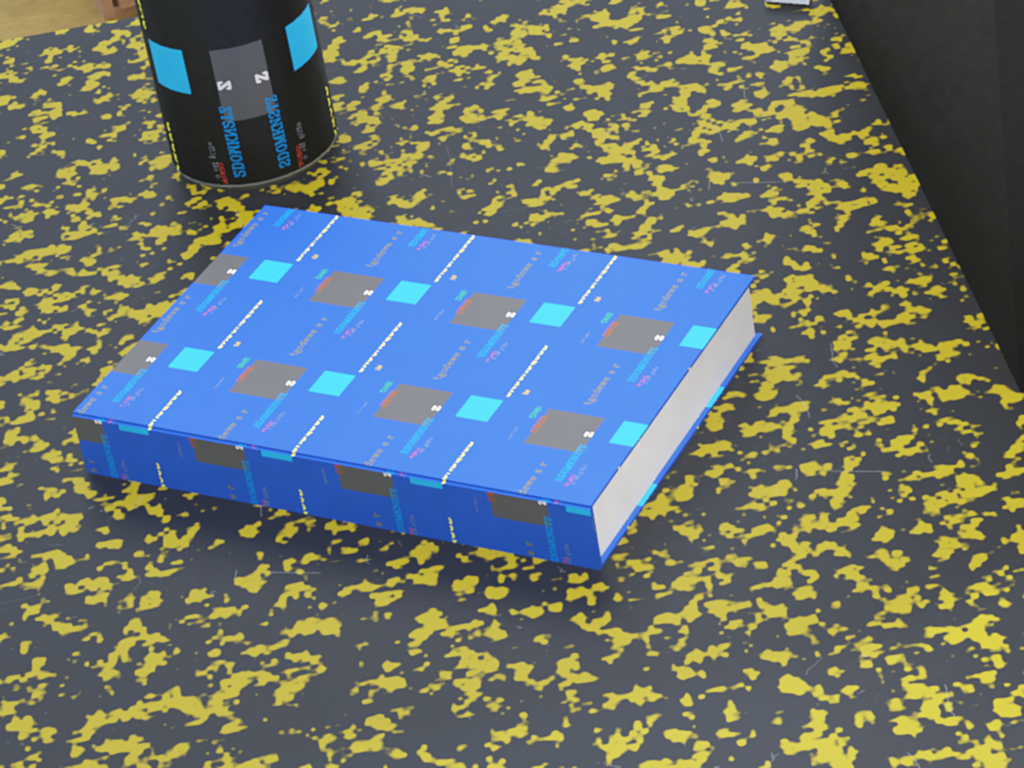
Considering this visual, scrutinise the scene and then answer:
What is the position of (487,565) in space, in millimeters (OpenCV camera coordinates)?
(-8, 58, 1059)

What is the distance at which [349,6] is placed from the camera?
54.57 inches

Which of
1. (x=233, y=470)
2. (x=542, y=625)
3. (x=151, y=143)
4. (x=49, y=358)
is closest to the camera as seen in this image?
(x=542, y=625)

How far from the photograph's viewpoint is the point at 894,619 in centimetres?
100.8

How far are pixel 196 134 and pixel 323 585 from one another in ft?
0.857

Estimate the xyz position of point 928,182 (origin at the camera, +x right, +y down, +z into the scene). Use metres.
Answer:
(0.150, -0.073, 1.189)

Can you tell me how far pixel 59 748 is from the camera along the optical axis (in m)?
1.016

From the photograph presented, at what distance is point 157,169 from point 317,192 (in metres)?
0.073

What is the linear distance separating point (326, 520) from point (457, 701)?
110 mm

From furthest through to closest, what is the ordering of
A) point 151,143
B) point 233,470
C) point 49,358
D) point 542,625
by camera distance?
point 151,143, point 49,358, point 233,470, point 542,625

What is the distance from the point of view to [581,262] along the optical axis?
45.33 inches

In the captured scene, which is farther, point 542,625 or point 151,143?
point 151,143

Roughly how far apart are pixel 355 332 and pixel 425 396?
50mm

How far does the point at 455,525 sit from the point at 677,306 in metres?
0.116

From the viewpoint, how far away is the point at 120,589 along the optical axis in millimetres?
1077

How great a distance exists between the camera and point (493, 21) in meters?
1.357

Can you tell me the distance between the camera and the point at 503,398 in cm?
109.0

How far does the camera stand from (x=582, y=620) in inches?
40.54

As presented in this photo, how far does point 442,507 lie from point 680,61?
0.308m

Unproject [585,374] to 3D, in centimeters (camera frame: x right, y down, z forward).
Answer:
(2.4, -0.3, 109.5)

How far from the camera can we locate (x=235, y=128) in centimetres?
125.4
